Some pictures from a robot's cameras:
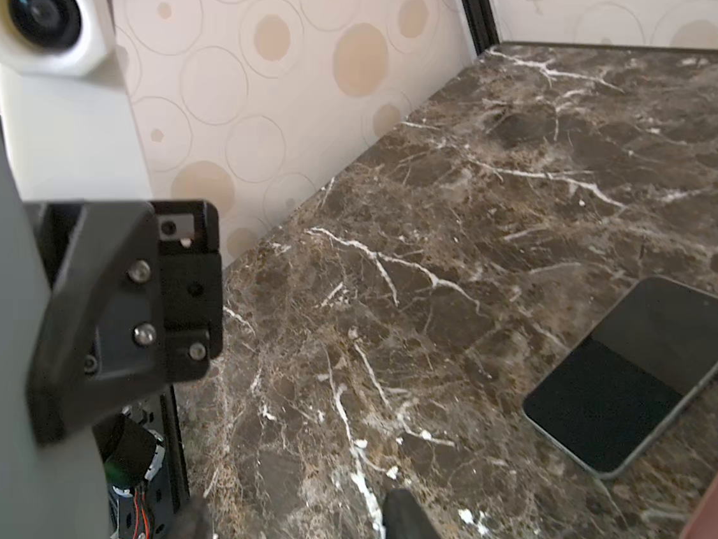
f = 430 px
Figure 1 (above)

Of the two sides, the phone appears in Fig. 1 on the right.
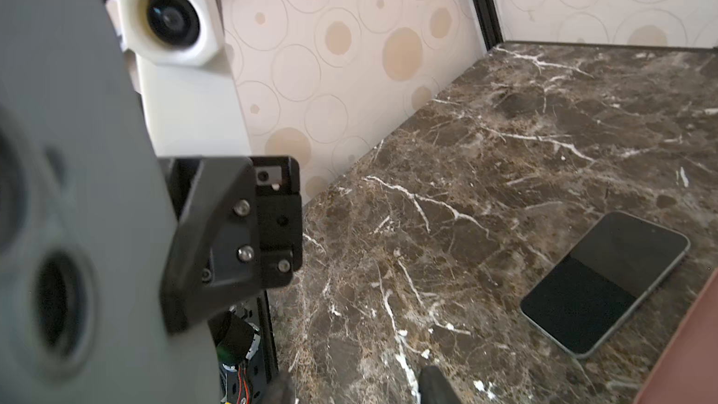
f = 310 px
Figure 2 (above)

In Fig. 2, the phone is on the right.
